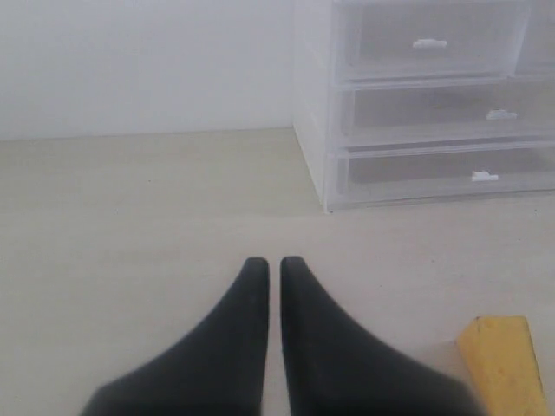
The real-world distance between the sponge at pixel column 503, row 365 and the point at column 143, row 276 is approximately 12 inches.
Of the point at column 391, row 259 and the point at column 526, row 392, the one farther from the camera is the point at column 391, row 259.
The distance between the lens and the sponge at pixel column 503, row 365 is 11 inches.
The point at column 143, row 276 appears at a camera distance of 16 inches.
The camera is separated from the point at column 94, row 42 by 23 inches.
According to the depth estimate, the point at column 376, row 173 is 19 inches from the camera.
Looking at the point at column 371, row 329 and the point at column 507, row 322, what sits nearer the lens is the point at column 507, row 322.
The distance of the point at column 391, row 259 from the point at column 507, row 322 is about 5 inches.
